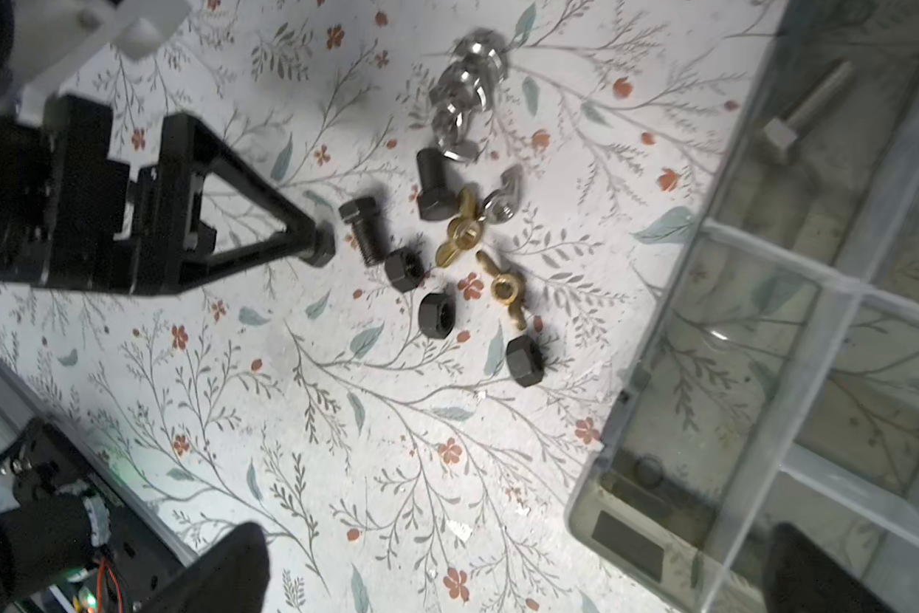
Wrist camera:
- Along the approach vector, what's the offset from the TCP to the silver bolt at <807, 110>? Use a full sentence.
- Projected onto the approach axis, the distance from the fingertips to the silver bolt at <807, 110> comes to 7.1 inches.
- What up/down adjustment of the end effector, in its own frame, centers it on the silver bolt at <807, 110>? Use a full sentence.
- The TCP, moving up or down in gripper coordinates to center on the silver bolt at <807, 110>, needs to go 1.7 inches up.
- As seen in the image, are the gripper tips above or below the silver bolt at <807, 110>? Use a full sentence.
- The gripper tips appear below the silver bolt at <807, 110> in the image.
